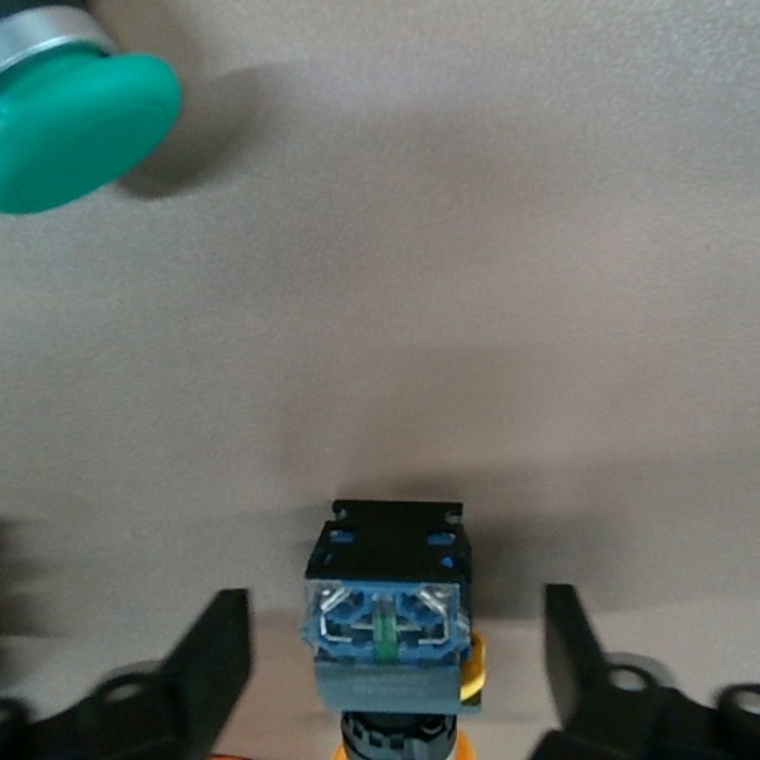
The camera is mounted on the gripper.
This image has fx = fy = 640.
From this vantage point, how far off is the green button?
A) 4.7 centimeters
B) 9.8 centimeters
B)
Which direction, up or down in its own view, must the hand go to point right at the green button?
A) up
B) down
A)
